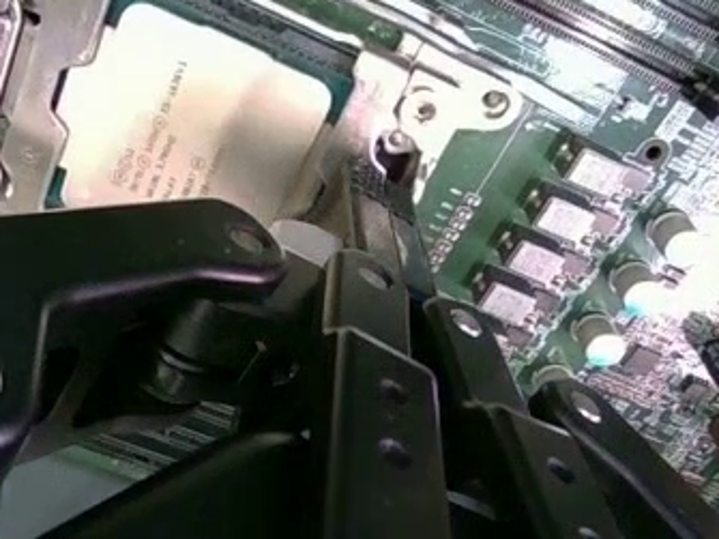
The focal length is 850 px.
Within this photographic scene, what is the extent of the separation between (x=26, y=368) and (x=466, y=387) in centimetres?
5.7

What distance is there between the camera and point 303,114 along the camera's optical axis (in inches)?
5.80

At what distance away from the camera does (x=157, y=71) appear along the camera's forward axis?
14.2 cm

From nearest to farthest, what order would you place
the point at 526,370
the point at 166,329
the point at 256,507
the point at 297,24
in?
the point at 256,507
the point at 166,329
the point at 297,24
the point at 526,370

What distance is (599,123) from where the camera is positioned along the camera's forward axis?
0.523ft

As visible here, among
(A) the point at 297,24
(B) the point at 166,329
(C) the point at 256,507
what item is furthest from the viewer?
(A) the point at 297,24

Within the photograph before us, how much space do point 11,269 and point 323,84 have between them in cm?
7.6

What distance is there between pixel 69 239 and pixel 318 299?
0.035 metres

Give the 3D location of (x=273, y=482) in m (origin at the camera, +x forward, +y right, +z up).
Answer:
(0.083, -0.009, -0.021)

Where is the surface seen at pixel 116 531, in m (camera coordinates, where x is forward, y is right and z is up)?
(0.069, -0.020, -0.022)

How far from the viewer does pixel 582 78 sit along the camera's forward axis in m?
0.155

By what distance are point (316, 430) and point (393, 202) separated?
7.1cm

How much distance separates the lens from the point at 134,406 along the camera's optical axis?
0.105m

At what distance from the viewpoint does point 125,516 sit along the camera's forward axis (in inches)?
2.79

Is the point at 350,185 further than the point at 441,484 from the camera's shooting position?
Yes

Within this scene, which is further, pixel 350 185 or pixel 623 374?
pixel 623 374

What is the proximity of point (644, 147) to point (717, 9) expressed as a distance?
2.7cm

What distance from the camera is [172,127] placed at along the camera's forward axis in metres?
0.148

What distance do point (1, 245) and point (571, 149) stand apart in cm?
10.6

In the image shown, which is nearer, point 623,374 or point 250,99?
point 250,99

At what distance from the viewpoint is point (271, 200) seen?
0.512 ft

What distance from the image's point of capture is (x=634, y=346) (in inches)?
7.30

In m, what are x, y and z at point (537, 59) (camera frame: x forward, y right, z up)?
(0.152, 0.031, 0.037)
